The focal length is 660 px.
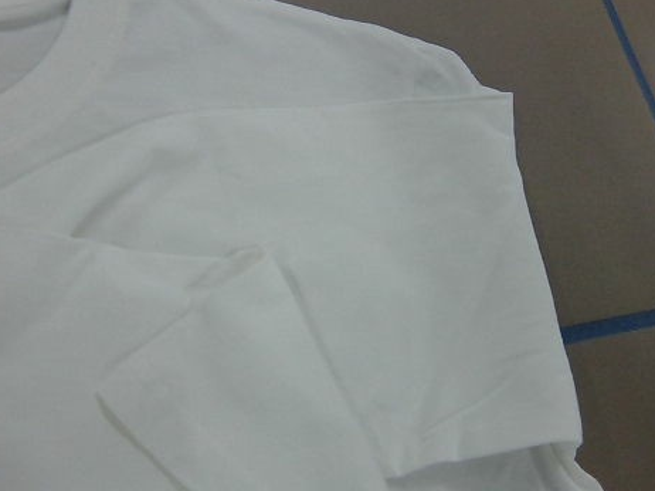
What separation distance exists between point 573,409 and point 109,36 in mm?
287

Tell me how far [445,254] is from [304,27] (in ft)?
0.505

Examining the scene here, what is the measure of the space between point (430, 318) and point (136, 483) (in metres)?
0.153

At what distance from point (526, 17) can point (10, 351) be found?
0.388m

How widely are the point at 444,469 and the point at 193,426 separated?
117 mm

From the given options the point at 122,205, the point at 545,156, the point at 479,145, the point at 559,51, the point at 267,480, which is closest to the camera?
the point at 267,480

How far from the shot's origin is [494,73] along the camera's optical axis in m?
0.427

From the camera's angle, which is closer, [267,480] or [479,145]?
[267,480]

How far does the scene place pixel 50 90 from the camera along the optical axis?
1.016ft

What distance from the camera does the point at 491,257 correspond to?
351 mm

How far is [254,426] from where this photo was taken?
27.5cm

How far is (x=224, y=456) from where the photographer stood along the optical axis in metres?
0.266

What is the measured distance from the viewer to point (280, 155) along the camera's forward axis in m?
0.339

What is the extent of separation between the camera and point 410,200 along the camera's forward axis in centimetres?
35.5

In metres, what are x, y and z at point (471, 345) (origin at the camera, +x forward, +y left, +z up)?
(0.325, -0.072, -0.050)

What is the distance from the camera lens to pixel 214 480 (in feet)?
0.857

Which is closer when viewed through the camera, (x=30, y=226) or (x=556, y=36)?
(x=30, y=226)

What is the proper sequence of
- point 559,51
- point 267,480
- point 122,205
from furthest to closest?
1. point 559,51
2. point 122,205
3. point 267,480

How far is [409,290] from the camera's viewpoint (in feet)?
1.085

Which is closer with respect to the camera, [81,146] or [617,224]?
[81,146]

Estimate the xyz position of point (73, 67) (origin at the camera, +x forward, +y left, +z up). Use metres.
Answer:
(0.317, 0.119, 0.084)

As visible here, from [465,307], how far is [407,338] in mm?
38

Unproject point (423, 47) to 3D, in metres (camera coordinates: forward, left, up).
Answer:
(0.407, -0.059, 0.123)
